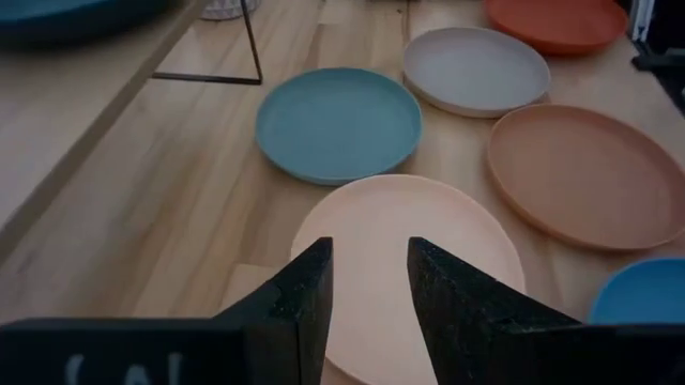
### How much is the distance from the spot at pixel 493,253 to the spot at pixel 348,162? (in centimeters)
About 16.8 centimeters.

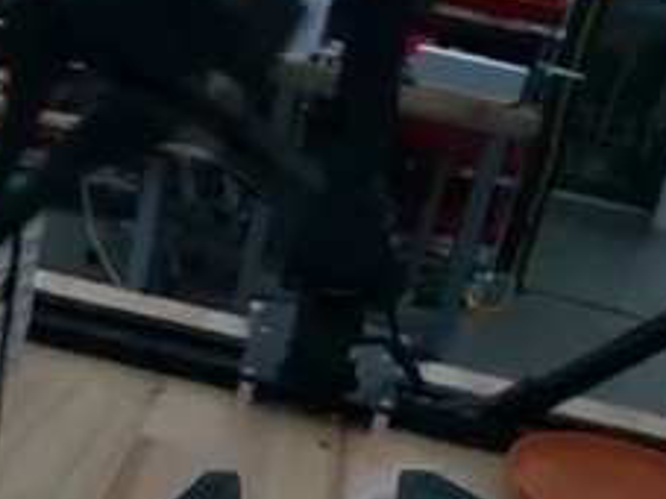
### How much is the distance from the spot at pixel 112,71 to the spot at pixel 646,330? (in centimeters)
About 52.8 centimeters.

